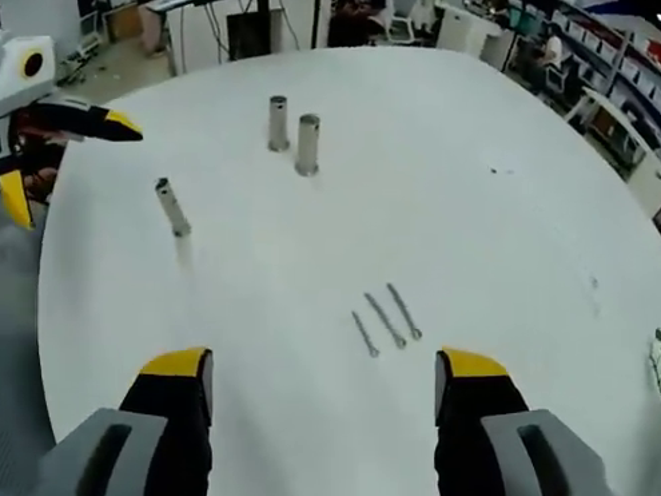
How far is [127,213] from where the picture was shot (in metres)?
0.24

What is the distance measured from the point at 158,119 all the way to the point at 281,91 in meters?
0.20

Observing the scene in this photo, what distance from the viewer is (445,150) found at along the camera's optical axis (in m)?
0.35

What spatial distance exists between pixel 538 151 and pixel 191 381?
1.960 ft

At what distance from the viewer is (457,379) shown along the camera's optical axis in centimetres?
8.2

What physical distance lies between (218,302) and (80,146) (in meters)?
0.38

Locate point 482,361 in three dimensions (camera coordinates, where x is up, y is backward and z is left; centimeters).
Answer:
(-4.3, -8.8, -5.7)

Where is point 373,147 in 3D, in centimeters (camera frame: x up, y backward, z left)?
(12.4, -33.4, -5.5)

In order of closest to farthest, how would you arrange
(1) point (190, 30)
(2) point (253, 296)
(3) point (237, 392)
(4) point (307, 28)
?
(3) point (237, 392), (2) point (253, 296), (1) point (190, 30), (4) point (307, 28)

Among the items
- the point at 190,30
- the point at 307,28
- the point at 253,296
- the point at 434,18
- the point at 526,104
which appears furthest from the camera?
the point at 434,18

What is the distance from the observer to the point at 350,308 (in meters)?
0.22

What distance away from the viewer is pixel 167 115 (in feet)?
1.13

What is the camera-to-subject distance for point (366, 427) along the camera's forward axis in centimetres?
16.8

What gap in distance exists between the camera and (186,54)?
4.786ft

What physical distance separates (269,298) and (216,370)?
7.0 cm

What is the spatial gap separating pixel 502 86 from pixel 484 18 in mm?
3988

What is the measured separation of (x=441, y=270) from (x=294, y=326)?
139 millimetres

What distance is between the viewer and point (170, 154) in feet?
0.97

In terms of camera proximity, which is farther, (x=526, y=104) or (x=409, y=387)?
(x=526, y=104)

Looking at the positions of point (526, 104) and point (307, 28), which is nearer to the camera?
point (526, 104)

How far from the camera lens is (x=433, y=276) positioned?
0.24m

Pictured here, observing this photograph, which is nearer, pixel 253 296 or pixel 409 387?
pixel 409 387

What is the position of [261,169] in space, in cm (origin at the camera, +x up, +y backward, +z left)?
(8.5, -29.2, 7.5)
